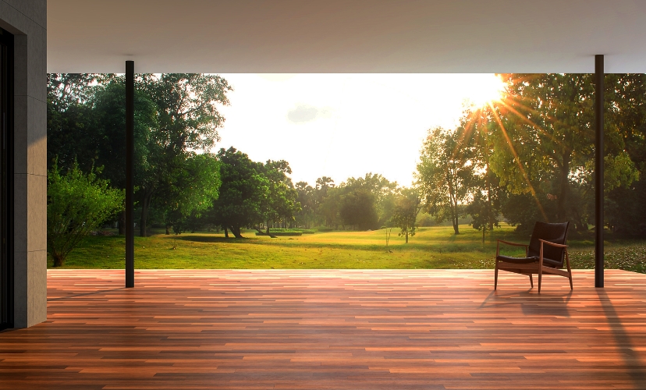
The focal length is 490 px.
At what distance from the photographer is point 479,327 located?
14.0ft

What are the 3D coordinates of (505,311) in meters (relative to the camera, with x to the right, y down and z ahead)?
(1.86, 1.19, 5.00)

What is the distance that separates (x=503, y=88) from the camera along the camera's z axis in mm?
13672

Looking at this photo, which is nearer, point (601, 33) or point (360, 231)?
point (601, 33)

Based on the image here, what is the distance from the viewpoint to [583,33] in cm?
594

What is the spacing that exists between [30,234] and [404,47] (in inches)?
190

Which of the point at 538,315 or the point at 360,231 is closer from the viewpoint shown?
the point at 538,315

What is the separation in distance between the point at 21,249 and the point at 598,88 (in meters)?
7.09

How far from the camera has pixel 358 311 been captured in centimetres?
501

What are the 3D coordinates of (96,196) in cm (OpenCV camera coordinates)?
(-481, 4, 1042)

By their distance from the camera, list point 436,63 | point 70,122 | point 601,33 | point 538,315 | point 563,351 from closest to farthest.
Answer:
1. point 563,351
2. point 538,315
3. point 601,33
4. point 436,63
5. point 70,122

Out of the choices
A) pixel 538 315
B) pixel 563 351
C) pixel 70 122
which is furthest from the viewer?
pixel 70 122

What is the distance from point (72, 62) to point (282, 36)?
11.0ft

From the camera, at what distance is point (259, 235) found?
14633 millimetres

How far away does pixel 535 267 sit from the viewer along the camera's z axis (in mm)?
6266

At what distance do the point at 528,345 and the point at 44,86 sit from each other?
4.86 metres

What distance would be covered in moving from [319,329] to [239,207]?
420 inches

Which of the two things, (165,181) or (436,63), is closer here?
(436,63)

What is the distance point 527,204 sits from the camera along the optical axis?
1345cm

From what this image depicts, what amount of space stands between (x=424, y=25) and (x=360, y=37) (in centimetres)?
82

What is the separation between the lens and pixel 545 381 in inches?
115

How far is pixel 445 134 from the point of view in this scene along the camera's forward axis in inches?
552

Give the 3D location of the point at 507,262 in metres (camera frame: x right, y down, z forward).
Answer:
(2.44, 0.89, 6.49)
